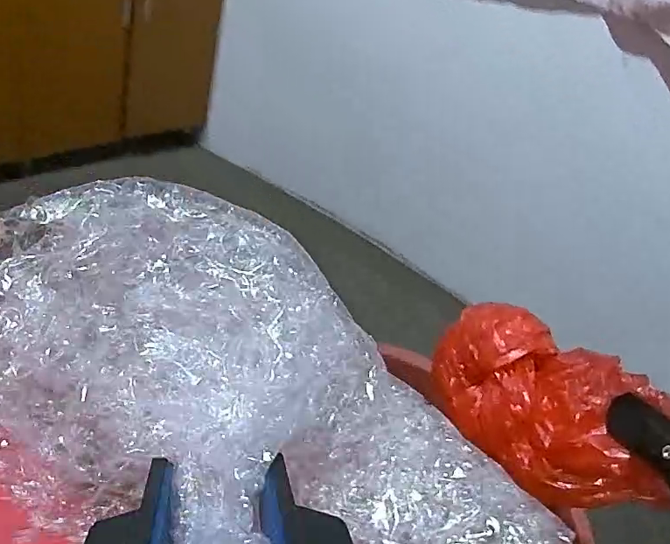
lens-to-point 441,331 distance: 1307 millimetres.
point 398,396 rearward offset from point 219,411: 29 millimetres.
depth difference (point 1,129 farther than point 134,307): 1170 millimetres.
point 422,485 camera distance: 136 millimetres.
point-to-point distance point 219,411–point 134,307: 38 millimetres.
